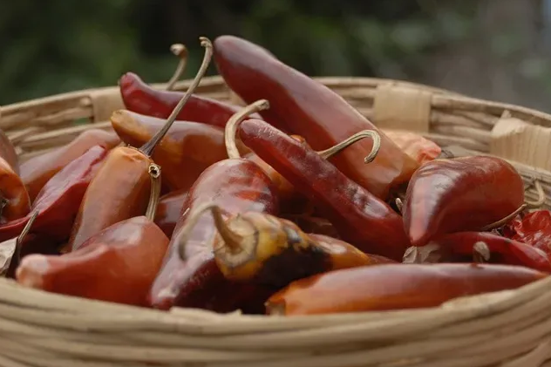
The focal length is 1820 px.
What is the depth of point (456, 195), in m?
0.616
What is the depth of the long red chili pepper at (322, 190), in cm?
62.8
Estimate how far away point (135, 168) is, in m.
0.633
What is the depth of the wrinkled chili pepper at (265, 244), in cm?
56.6
